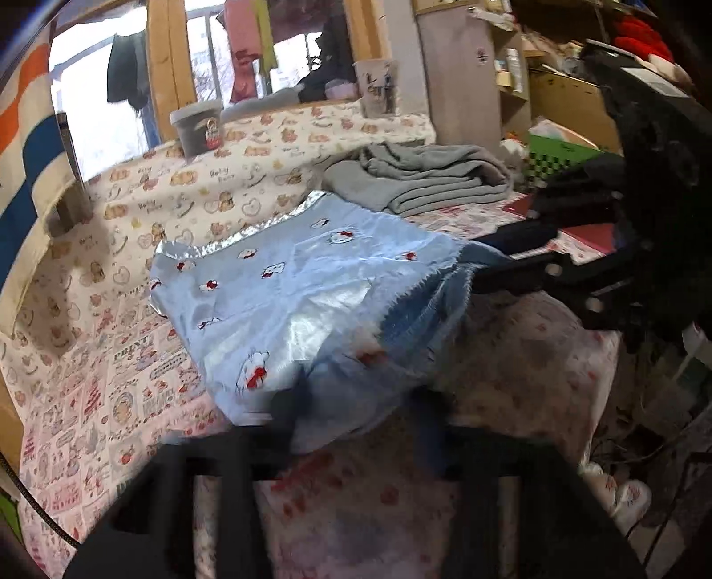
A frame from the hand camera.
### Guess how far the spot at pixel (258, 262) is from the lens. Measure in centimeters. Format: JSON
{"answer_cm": 30.6}

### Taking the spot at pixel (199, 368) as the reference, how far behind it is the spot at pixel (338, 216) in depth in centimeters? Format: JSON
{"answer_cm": 21.6}

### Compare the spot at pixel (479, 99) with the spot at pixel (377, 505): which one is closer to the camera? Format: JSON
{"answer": "spot at pixel (377, 505)"}

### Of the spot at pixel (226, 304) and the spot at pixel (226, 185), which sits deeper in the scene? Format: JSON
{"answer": "spot at pixel (226, 185)"}

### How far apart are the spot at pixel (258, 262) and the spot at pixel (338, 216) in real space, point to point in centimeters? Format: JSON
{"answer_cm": 13.9}

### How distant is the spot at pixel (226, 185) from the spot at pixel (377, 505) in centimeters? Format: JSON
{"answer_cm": 45.5}

